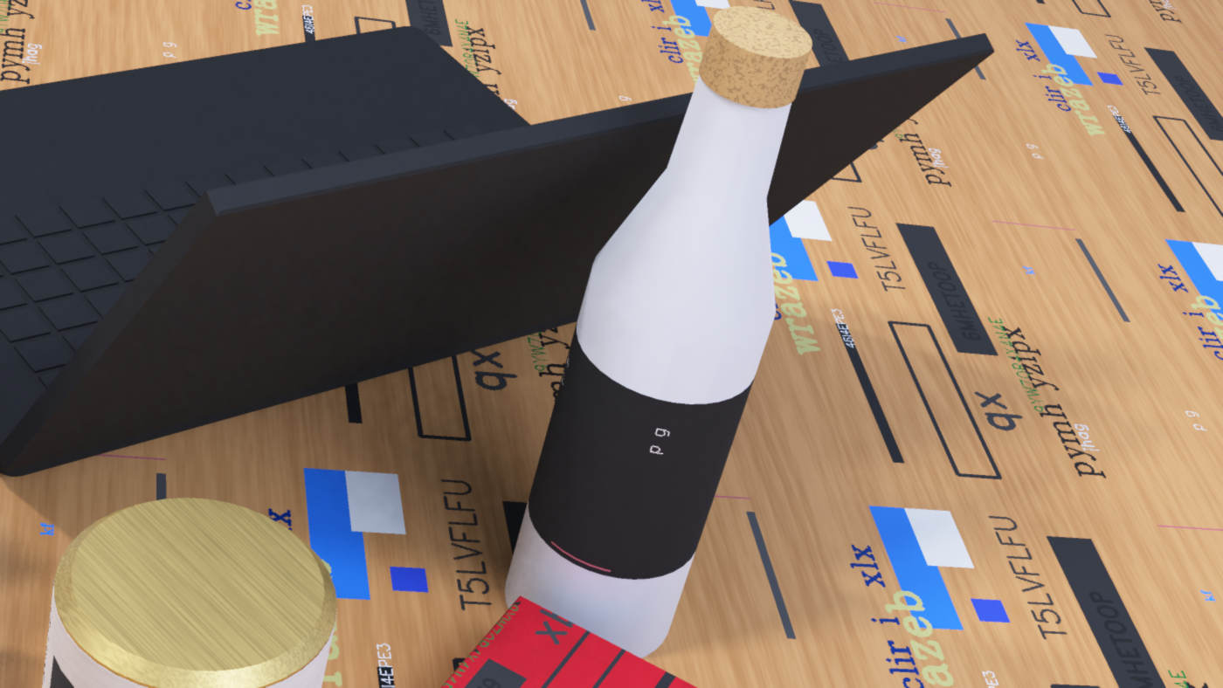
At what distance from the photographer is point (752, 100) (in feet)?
2.059

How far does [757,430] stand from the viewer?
0.869 m

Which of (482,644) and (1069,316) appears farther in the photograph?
(1069,316)

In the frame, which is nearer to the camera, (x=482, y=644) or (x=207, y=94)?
(x=482, y=644)

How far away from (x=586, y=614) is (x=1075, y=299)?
38.1 cm

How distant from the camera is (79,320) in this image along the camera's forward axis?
0.803 metres

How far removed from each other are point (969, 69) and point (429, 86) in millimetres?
306

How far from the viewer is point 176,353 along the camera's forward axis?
0.691 metres

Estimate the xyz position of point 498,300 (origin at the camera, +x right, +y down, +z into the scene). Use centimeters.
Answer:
(-4.3, -1.6, 81.2)

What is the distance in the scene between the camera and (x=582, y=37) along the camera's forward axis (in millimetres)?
1108

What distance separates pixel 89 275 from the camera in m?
0.827

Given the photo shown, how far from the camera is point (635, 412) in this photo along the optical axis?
0.677 metres

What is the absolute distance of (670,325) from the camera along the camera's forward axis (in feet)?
2.160

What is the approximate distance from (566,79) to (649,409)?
423 mm

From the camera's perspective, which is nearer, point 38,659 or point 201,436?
point 38,659

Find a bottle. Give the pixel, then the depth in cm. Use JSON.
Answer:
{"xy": [665, 354], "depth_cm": 66.3}

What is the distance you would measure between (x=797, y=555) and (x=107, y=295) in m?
0.279

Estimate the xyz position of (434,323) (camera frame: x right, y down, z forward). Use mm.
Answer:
(-66, -8, 803)
